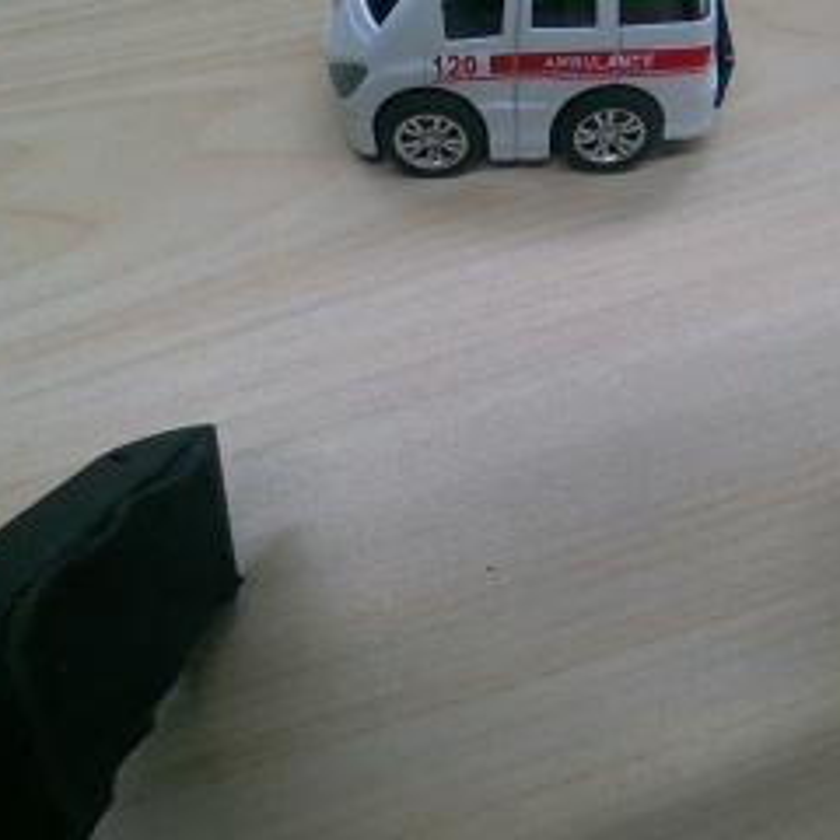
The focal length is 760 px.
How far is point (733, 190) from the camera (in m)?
0.125
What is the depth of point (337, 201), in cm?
12.5
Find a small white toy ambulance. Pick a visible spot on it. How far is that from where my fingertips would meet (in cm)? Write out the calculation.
Where the fingertips would meet: at (593, 471), depth ≈ 11.4 cm
Small white toy ambulance: at (505, 78), depth ≈ 11.1 cm
Forward = object depth − fingertip depth = 11.1 − 11.4 = -0.3 cm
Right of the fingertips ≈ -1.3 cm
Down from the fingertips ≈ -5.8 cm
Straight-line distance = √(forward² + right² + down²) = √((-0.3)² + (-1.3)² + (-5.8)²) = 6.0 cm
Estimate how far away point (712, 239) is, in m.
0.121
